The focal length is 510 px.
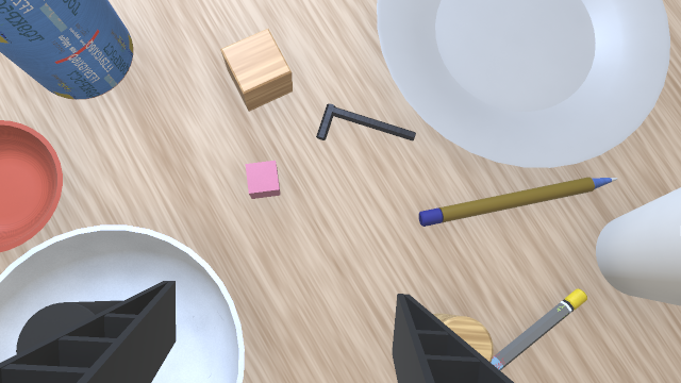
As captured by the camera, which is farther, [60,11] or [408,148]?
[408,148]

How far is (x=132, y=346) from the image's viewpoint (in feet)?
0.362

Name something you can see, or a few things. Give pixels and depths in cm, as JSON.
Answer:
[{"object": "pencil", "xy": [538, 329], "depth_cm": 32.2}, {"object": "bowl", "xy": [120, 277], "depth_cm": 31.1}, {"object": "hex key", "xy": [359, 120], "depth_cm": 34.3}, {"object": "pen", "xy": [511, 200], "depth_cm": 33.5}, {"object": "block", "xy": [263, 179], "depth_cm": 31.7}, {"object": "can", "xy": [67, 45], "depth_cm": 27.5}]

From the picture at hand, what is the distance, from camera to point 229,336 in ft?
0.963

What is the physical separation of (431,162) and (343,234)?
7.8cm

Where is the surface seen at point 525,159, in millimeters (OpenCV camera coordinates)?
(119, -21, 332)

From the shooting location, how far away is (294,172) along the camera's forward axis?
13.34 inches

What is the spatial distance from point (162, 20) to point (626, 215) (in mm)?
332

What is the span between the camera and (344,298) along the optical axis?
0.325 metres

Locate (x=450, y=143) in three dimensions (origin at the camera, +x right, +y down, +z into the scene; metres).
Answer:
(0.075, -0.033, 0.351)

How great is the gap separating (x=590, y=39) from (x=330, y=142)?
20.3cm

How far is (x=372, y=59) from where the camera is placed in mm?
359

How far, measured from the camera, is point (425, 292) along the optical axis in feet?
1.082

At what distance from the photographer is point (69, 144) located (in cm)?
33.2

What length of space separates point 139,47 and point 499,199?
26.2 centimetres

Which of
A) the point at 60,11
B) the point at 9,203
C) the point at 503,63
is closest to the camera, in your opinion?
the point at 60,11

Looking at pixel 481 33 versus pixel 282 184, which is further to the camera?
pixel 481 33

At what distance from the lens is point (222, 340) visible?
0.298 m
